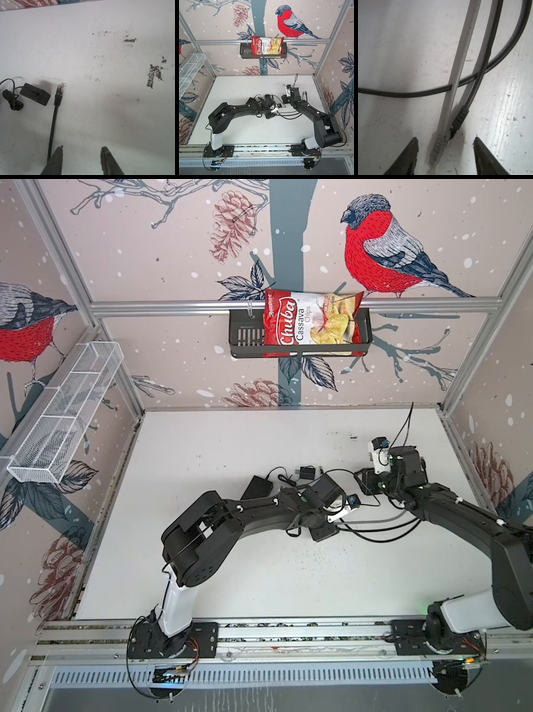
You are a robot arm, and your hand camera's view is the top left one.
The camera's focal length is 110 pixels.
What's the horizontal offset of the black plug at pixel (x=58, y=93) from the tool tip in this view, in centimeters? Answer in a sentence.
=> Seen from the wrist camera, the black plug at pixel (x=58, y=93) is offset from the fingertips by 4.6 centimeters to the left.
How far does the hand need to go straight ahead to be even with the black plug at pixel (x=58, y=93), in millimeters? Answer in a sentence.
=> The forward offset of the black plug at pixel (x=58, y=93) from the gripper's fingertips along the gripper's axis is 134 millimeters.
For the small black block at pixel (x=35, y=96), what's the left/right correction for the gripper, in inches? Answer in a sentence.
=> Measured sideways from the fingers, the position of the small black block at pixel (x=35, y=96) is 3.4 inches to the left.
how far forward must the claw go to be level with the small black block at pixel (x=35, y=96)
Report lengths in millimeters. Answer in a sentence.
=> Counting only the direction the gripper points, the small black block at pixel (x=35, y=96) is ahead of the jaw tips by 119 millimeters.
